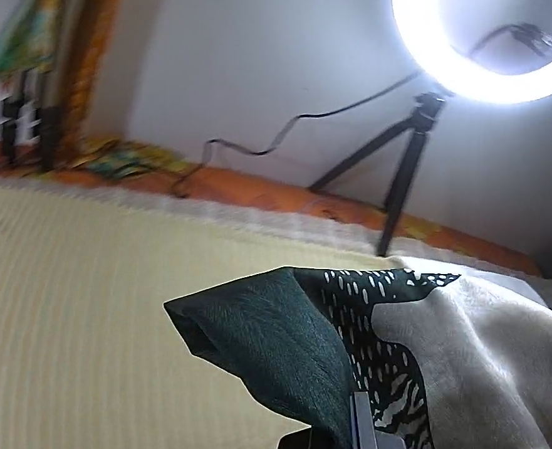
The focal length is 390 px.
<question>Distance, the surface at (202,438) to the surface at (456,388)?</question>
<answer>About 15.4 cm.</answer>
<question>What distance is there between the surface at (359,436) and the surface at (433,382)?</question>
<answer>About 8.7 cm.</answer>
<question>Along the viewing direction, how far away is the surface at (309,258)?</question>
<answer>About 38.0 cm.</answer>
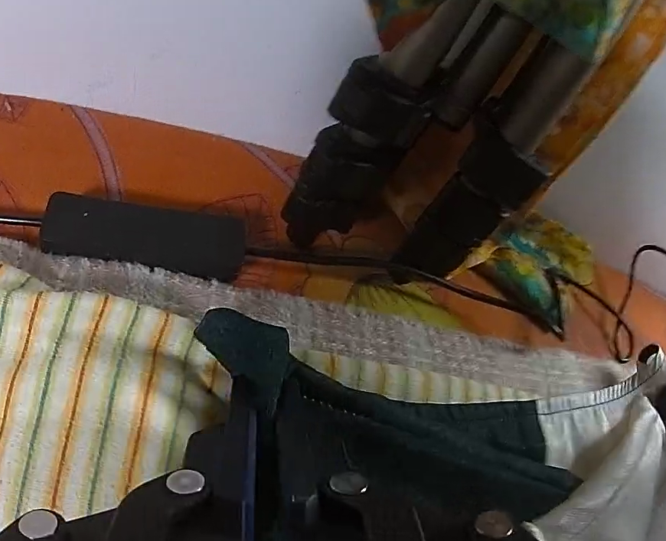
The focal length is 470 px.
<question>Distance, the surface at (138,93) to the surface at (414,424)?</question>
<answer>About 16.5 cm.</answer>
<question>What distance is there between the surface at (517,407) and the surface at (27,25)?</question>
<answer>About 24.4 cm.</answer>
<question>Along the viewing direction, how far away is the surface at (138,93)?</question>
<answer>About 17.4 cm.</answer>
